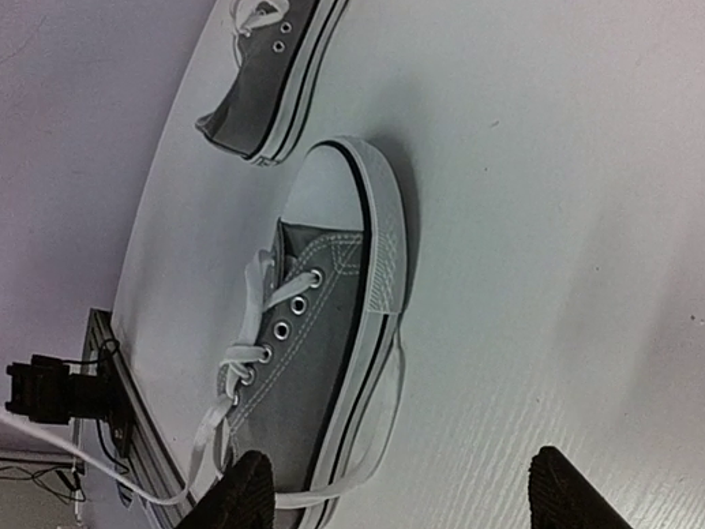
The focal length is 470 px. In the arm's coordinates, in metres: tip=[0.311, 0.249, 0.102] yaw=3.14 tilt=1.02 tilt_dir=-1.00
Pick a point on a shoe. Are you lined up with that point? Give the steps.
Shoe: at (285, 14)
Going straight down, the gripper lands at: (582, 427)
Gap right in the picture ≈ -0.166 m
Gap up in the picture ≈ 0.289 m
Picture right, in the arm's axes = (cos(yaw), sin(yaw)) = (cos(3.14), sin(3.14)) = (-1.000, 0.002)
Picture up, in the arm's axes = (-sin(yaw), cos(yaw)) = (-0.002, -1.000)
Move = gap right × picture right + gap up × picture up = -0.166 × (-1.000, 0.002) + 0.289 × (-0.002, -1.000) = (0.165, -0.289) m
Target = tip + move = (0.311, 0.249) + (0.165, -0.289) = (0.476, -0.040) m
Length of the move = √(0.165² + (-0.289)²) = 0.333 m
Lined up (within 0.02 m)? 0.333 ≥ 0.02, so no
